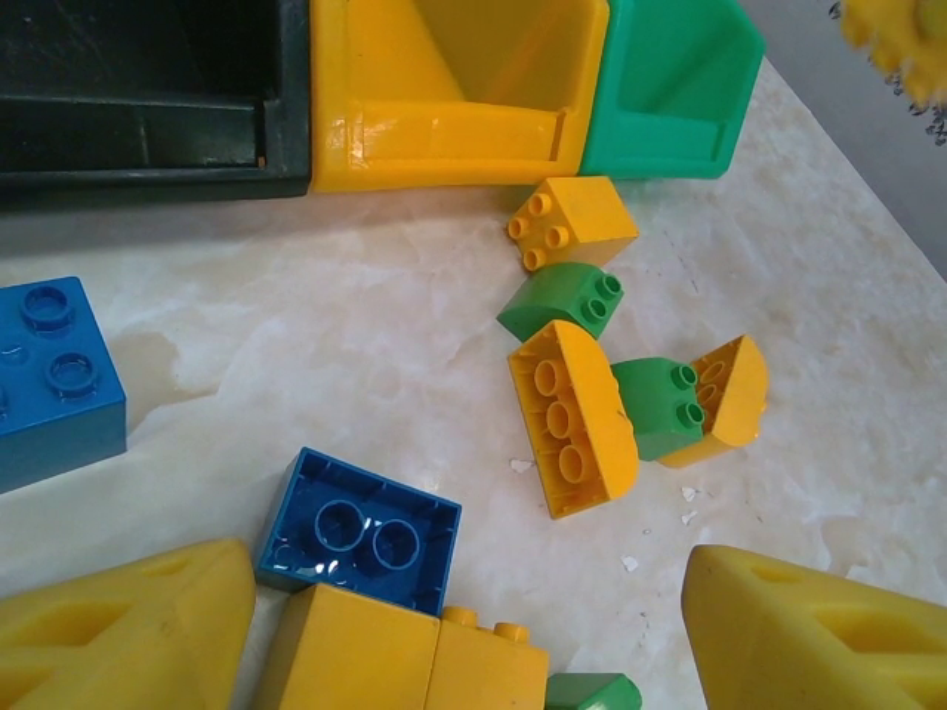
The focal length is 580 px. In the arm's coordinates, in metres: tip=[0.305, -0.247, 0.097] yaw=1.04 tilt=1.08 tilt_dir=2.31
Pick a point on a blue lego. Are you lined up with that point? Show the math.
Blue lego: at (349, 528)
Where the gripper would land if lowered straight down: (360, 610)
Gap right in the picture ~ 0.000 m
Gap up in the picture ~ 0.021 m
Picture right, in the arm's axes = (cos(yaw), sin(yaw)) = (cos(1.04), sin(1.04)) = (0.506, 0.862)
Picture up, in the arm's axes = (-sin(yaw), cos(yaw)) = (-0.862, 0.506)
Move = gap right * picture right + gap up * picture up = 0.000 * (0.506, 0.862) + 0.021 * (-0.862, 0.506) = (-0.018, 0.011) m
New position = tip + move = (0.305, -0.247) + (-0.018, 0.011) = (0.287, -0.236) m
Distance to move = sqrt((-0.018)**2 + 0.011**2) = 0.021 m
Lined up (within 0.02 m)? 0.021 >= 0.02, so no
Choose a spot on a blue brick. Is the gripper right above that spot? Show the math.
Blue brick: at (61, 388)
Where the gripper would land if lowered straight down: (360, 610)
Gap right in the picture ~ -0.069 m
Gap up in the picture ~ 0.033 m
Picture right, in the arm's axes = (cos(yaw), sin(yaw)) = (cos(1.04), sin(1.04)) = (0.506, 0.862)
Picture up, in the arm's axes = (-sin(yaw), cos(yaw)) = (-0.862, 0.506)
Move = gap right * picture right + gap up * picture up = -0.069 * (0.506, 0.862) + 0.033 * (-0.862, 0.506) = (-0.063, -0.043) m
New position = tip + move = (0.305, -0.247) + (-0.063, -0.043) = (0.242, -0.290) m
Distance to move = sqrt((-0.063)**2 + (-0.043)**2) = 0.076 m
Lined up (within 0.02 m)? 0.076 >= 0.02, so no
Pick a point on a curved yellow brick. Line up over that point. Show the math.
Curved yellow brick: at (734, 376)
Where the gripper would land if lowered straight down: (360, 610)
Gap right in the picture ~ 0.147 m
Gap up in the picture ~ 0.098 m
Picture right, in the arm's axes = (cos(yaw), sin(yaw)) = (cos(1.04), sin(1.04)) = (0.506, 0.862)
Picture up, in the arm's axes = (-sin(yaw), cos(yaw)) = (-0.862, 0.506)
Move = gap right * picture right + gap up * picture up = 0.147 * (0.506, 0.862) + 0.098 * (-0.862, 0.506) = (-0.010, 0.176) m
New position = tip + move = (0.305, -0.247) + (-0.010, 0.176) = (0.295, -0.071) m
Distance to move = sqrt((-0.010)**2 + 0.176**2) = 0.176 m
Lined up before the move (within 0.02 m)? 0.176 >= 0.02, so no
